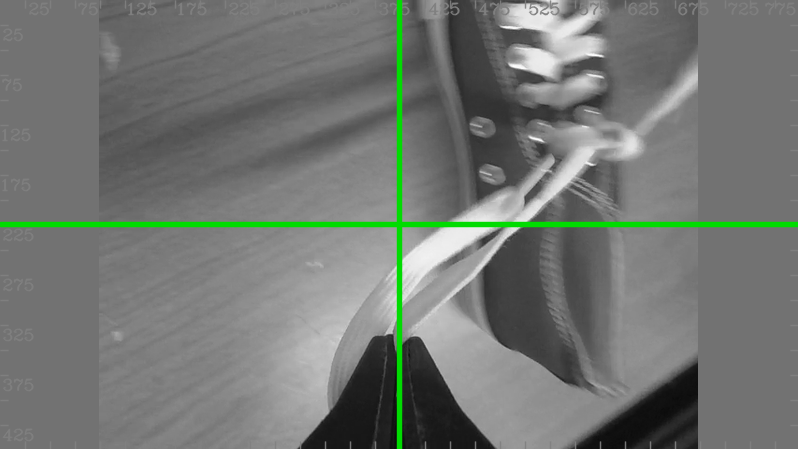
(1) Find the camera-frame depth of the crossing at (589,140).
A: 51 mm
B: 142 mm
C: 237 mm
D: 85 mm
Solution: B: 142 mm
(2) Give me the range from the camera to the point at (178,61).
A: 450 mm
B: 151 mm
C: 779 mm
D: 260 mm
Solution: B: 151 mm
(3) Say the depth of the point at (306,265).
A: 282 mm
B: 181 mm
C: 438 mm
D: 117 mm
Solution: B: 181 mm
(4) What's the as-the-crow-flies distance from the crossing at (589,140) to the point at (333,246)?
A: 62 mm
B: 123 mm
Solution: B: 123 mm
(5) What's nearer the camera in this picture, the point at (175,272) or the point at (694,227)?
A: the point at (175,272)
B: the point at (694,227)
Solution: A: the point at (175,272)
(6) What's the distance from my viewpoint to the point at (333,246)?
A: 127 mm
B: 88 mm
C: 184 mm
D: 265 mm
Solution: C: 184 mm
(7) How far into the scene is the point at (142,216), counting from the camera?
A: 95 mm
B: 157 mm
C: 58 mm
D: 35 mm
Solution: B: 157 mm
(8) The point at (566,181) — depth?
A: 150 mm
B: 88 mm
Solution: A: 150 mm
